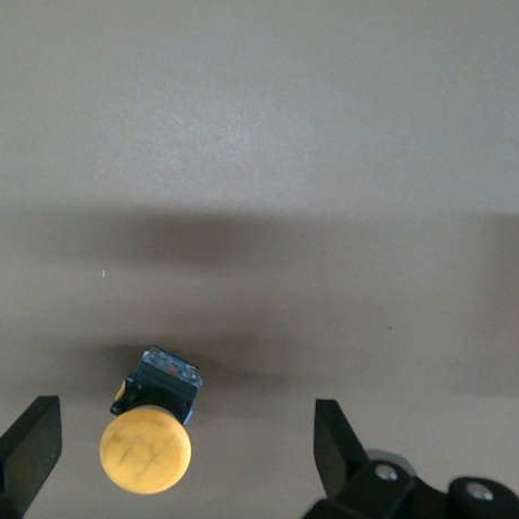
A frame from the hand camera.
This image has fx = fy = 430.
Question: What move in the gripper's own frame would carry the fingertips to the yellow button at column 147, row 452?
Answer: Left by 2.0 cm, then down by 2.6 cm, then forward by 1.4 cm

